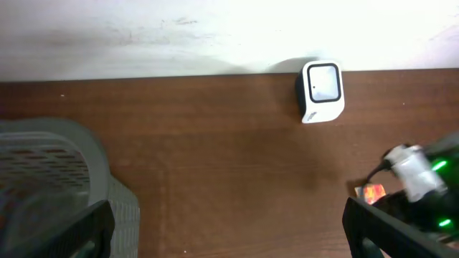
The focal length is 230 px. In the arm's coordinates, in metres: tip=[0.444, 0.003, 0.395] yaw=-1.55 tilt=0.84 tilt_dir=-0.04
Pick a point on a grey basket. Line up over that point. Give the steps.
Grey basket: at (56, 178)
Going straight down, the gripper lands at: (216, 219)
Gap right in the image ≈ -0.279 m
Gap up in the image ≈ 0.062 m
Image right, in the arm's axes = (cos(yaw), sin(yaw)) = (cos(-1.55), sin(-1.55)) = (0.021, -1.000)
Image up, in the arm's axes = (-sin(yaw), cos(yaw)) = (1.000, 0.021)
Move = gap right · image right + gap up · image up = -0.279 · (0.021, -1.000) + 0.062 · (1.000, 0.021) = (0.056, 0.280) m
New position = tip + move = (0.444, 0.003) + (0.056, 0.280) = (0.500, 0.283) m
Distance to move = √(0.056² + 0.280²) = 0.286 m
Already lined up (within 0.02 m)? 0.286 ≥ 0.02, so no
